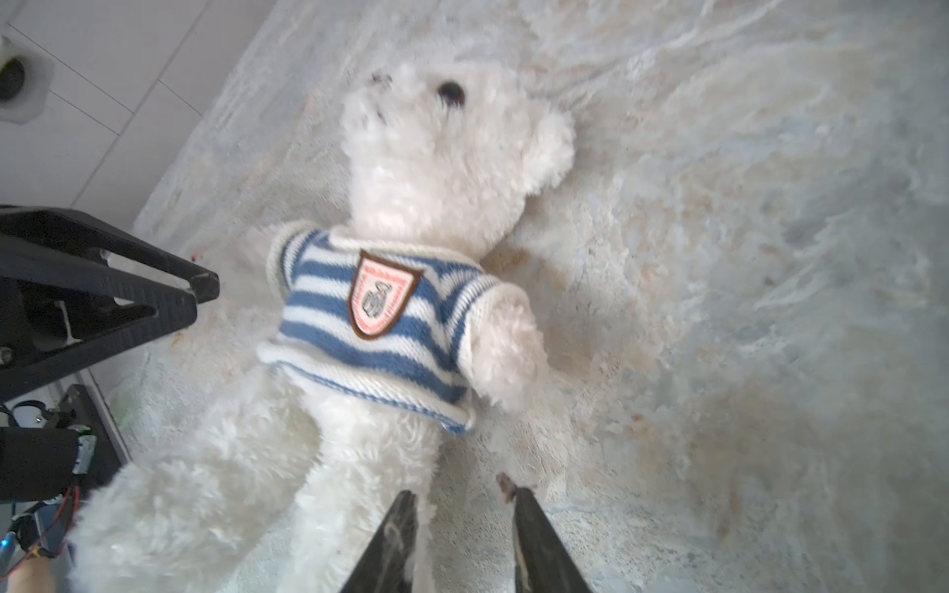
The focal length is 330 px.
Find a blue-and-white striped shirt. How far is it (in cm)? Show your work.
Location: (369, 329)
Edges: (363, 398), (396, 244)
Apparent size = √((396 - 363)² + (398 - 244)²) = 157 px
Actual size ≈ 7.0 cm
Depth = focal length × actual size / apparent size = 330 × 7.0 / 157 = 14.7 cm
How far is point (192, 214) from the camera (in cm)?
42.5
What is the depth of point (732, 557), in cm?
14.8
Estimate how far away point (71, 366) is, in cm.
14.4
